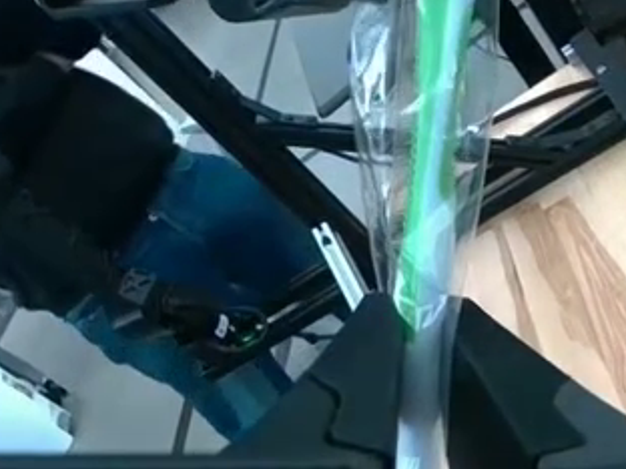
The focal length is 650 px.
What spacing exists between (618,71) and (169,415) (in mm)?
2278

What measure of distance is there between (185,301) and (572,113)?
0.487m

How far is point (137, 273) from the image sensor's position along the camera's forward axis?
0.790m

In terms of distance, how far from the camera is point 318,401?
0.226 feet

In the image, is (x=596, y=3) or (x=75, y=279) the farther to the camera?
(x=75, y=279)

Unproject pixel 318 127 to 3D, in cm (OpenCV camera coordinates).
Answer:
(0.6, -10.4, 62.6)

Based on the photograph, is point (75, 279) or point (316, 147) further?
point (75, 279)

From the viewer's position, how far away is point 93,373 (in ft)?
10.905

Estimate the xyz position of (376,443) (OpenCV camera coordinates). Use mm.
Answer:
(6, 19, 61)

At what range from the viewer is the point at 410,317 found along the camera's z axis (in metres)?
0.090

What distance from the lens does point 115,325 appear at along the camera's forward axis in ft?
2.578

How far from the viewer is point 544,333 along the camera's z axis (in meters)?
0.535

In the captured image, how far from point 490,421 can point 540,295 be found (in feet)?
1.719

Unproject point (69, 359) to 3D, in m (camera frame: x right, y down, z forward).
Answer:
(-1.290, 0.665, 3.578)

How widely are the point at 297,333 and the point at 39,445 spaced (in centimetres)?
255.6

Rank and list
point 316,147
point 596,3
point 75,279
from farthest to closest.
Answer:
point 75,279 > point 316,147 > point 596,3

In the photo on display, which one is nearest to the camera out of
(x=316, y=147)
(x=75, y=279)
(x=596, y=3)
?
(x=596, y=3)

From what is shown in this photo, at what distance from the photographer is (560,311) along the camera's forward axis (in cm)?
53.6

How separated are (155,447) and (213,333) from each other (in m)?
1.839

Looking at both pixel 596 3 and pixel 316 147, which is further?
pixel 316 147

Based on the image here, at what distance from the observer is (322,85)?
41.84 inches

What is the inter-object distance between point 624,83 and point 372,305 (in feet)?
1.990

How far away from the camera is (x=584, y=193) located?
601 millimetres
